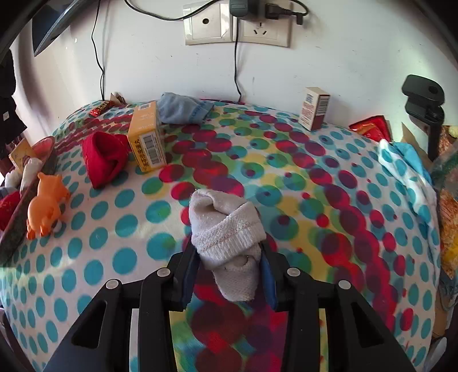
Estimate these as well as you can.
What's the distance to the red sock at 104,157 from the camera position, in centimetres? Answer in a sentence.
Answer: In this image, the depth of the red sock at 104,157 is roughly 14.1 centimetres.
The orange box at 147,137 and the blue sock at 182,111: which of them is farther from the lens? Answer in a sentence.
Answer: Between the orange box at 147,137 and the blue sock at 182,111, the greater distance from the camera belongs to the blue sock.
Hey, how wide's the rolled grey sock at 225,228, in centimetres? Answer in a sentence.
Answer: Measured across, the rolled grey sock at 225,228 comes to 4.1 centimetres.
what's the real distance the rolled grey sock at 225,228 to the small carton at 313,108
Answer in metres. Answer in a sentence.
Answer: Measured point to point, the rolled grey sock at 225,228 and the small carton at 313,108 are 0.211 metres apart.
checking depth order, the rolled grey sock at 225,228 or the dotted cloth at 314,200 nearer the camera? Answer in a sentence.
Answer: From the camera's viewpoint, the closer of the rolled grey sock at 225,228 and the dotted cloth at 314,200 is the rolled grey sock.
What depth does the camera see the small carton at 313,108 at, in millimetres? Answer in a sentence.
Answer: Along the camera's viewing axis, the small carton at 313,108 is 202 millimetres out.
